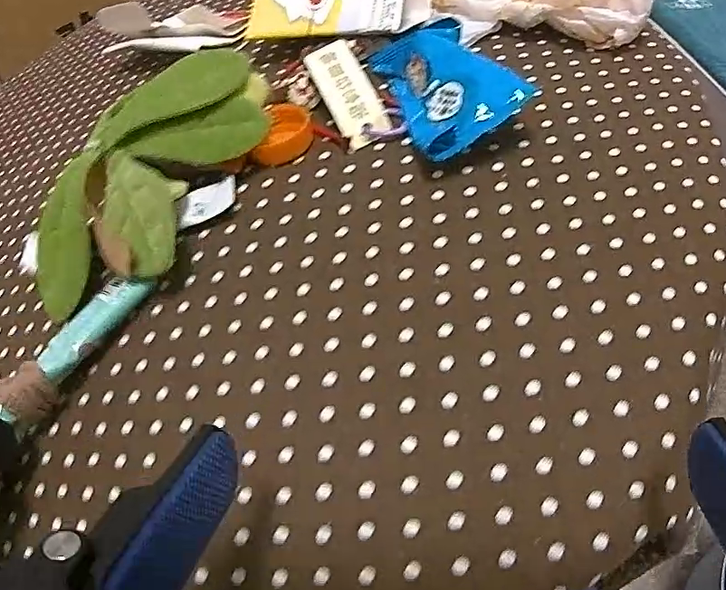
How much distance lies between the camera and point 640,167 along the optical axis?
192 mm

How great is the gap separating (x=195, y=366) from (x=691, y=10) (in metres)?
1.000

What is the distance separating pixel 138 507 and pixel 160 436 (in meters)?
0.089

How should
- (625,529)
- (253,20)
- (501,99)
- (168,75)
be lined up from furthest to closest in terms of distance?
(253,20)
(168,75)
(501,99)
(625,529)

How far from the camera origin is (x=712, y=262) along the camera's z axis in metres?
0.159

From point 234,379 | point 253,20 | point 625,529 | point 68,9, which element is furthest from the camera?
point 68,9

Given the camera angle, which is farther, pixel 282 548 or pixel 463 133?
pixel 463 133

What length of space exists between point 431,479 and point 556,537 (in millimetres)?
36

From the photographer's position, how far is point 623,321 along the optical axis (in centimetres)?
15.6

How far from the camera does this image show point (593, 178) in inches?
7.62

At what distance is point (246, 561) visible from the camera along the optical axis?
13.9 cm

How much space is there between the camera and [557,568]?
0.121 metres

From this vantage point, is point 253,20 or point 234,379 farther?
point 253,20

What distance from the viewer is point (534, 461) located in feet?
0.455

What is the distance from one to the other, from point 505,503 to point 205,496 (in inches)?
2.98

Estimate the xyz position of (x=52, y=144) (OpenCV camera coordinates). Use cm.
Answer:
(-20.5, -9.2, 31.4)

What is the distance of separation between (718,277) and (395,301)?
0.354 ft

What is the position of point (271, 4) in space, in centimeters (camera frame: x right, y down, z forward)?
(-5.7, -16.0, 28.1)

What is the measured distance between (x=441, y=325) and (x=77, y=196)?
0.510 feet

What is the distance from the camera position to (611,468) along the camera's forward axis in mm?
132

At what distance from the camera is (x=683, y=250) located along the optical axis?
0.165 metres

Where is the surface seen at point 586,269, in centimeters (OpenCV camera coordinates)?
(7.2, -0.8, 17.0)

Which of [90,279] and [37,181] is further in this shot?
[37,181]
